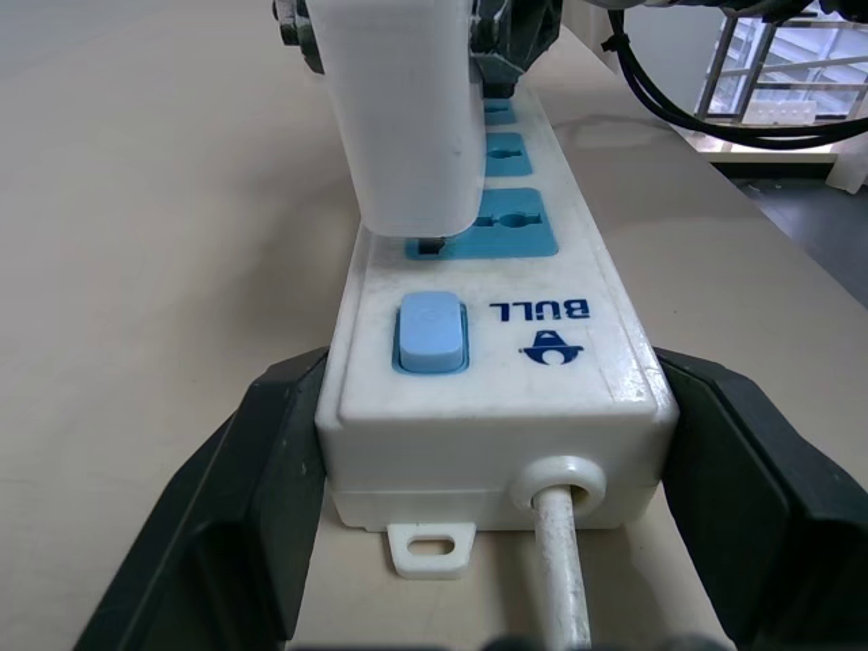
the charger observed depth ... 84 millimeters
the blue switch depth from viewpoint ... 93 millimeters
